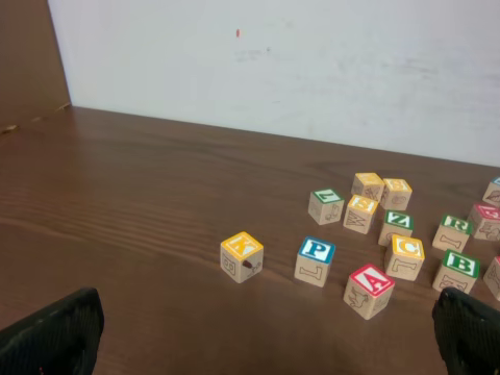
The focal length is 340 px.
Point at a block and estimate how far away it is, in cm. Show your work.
Position in the image: (369, 291)
Opposite edges: (353, 308), (383, 272)
Apparent span = √((383 − 353)² + (308 − 272)²) = 47 px
Actual span ≈ 4.0 cm
Depth = focal length × actual span / apparent span = 340 × 4.0 / 47 = 28.9 cm
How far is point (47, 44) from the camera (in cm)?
61.8
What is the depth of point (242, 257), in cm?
30.4
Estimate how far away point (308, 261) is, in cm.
31.1
